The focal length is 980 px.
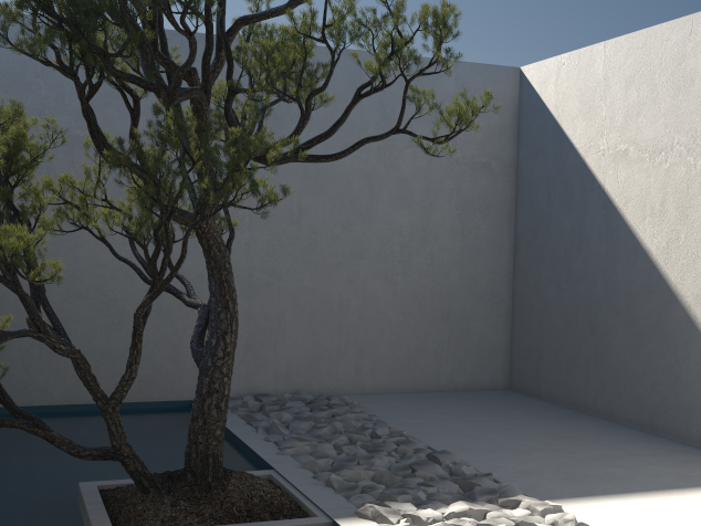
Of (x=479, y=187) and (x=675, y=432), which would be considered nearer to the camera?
(x=675, y=432)

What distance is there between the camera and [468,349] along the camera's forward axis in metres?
8.23

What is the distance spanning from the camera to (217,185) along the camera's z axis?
12.9 ft

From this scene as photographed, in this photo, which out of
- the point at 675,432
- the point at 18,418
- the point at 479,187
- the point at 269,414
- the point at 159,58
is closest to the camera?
the point at 159,58

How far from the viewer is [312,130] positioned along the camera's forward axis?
771 centimetres

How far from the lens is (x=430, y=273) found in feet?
26.5

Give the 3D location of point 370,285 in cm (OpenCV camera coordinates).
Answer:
(17, 18, 791)

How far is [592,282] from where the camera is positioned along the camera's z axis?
720 cm

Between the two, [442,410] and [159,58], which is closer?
[159,58]

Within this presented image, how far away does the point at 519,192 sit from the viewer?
27.1 ft

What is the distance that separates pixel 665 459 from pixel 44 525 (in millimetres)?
3465

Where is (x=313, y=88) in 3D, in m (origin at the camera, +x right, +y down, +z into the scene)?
(-0.14, -0.66, 3.73)

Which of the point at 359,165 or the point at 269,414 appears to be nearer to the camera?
the point at 269,414

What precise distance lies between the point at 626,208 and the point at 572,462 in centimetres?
211

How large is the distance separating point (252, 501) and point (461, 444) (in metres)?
1.91

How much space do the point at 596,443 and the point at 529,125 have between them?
3.08 metres

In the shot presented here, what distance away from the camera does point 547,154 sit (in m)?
7.84

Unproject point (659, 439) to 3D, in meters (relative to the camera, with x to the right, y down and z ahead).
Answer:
(2.02, 1.15, 6.27)

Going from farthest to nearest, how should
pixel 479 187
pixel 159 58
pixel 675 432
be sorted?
pixel 479 187
pixel 675 432
pixel 159 58

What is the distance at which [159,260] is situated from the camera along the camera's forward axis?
7.35 meters

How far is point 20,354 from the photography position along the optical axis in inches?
278

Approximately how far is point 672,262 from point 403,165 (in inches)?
98.1

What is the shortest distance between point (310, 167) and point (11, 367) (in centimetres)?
264
